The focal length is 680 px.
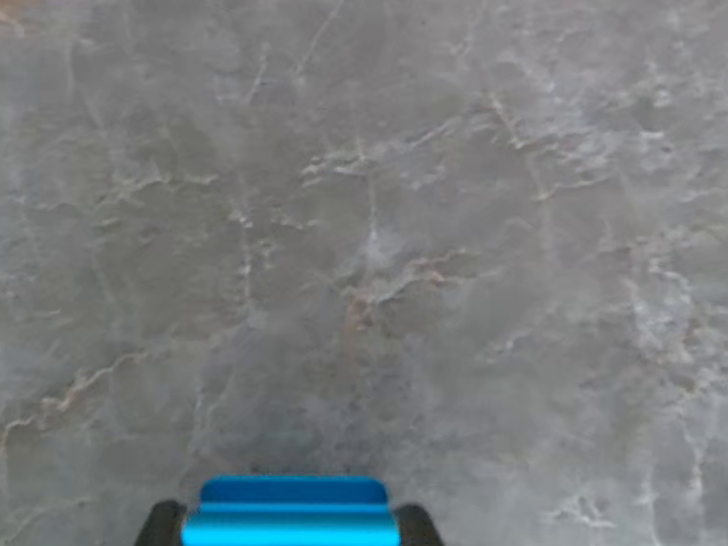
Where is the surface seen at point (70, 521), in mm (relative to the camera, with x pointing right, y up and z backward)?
(-45, -34, -106)

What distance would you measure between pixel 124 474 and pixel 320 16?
7.2 cm

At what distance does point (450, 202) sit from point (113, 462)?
6.4 cm

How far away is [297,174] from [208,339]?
2.7cm

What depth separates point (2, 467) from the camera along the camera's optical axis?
103 mm

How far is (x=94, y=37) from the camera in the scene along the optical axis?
0.10 metres

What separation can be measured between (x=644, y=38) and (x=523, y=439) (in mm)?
62

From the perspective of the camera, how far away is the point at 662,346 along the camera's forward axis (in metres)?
0.12

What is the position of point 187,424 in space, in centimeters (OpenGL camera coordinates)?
(-2.7, -2.1, -10.7)

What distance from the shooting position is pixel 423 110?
10.6 cm

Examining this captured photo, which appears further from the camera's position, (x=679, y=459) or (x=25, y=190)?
(x=679, y=459)

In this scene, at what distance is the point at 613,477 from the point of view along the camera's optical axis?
0.387 ft

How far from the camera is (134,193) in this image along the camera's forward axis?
0.331 ft

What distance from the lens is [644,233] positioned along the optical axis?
0.375 ft

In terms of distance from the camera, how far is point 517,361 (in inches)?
4.47

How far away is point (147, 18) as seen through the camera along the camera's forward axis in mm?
98

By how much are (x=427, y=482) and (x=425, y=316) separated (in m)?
0.02

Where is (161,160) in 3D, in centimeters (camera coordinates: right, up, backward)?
(-3.1, 1.6, -10.1)

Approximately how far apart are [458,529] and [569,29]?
0.246 feet
